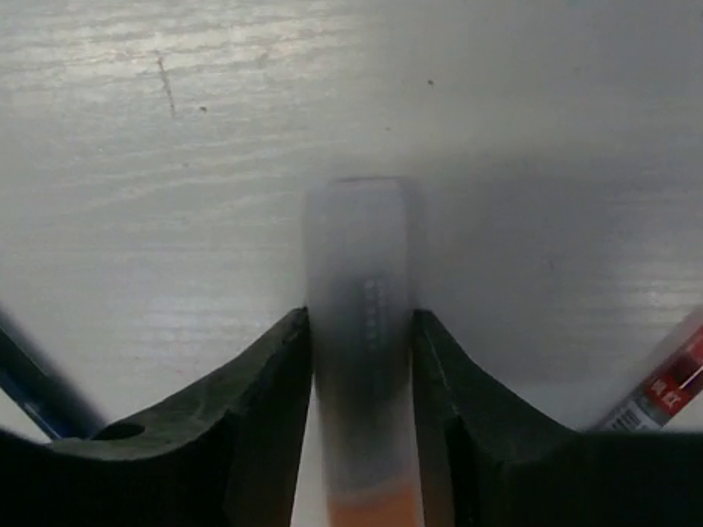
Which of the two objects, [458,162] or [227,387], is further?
[458,162]

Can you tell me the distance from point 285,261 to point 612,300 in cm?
8.1

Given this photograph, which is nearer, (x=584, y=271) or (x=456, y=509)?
(x=456, y=509)

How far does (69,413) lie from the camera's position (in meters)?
0.17

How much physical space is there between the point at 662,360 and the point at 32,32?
169 mm

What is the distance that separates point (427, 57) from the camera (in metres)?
0.13

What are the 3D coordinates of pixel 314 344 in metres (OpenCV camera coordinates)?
(-0.009, 0.020, 0.152)

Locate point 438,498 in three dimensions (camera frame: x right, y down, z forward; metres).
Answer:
(0.012, 0.034, 0.085)

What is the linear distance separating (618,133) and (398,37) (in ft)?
0.18

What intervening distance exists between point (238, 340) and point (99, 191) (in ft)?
0.16

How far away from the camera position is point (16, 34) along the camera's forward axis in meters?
0.14

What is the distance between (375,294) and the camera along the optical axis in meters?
0.14

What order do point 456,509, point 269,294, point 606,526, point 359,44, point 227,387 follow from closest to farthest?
point 606,526
point 456,509
point 227,387
point 359,44
point 269,294

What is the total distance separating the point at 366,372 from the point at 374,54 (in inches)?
2.99

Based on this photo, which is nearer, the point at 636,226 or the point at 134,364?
the point at 636,226

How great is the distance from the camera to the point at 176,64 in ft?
0.45

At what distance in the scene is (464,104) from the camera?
0.434 ft

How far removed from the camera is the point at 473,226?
14.1 centimetres

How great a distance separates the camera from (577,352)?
14.9cm

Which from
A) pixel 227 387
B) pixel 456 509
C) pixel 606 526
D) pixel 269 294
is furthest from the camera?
pixel 269 294

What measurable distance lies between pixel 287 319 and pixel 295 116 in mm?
46

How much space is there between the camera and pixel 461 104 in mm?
132

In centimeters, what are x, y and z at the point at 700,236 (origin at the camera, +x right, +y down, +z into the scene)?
(8.3, -0.6, 13.6)
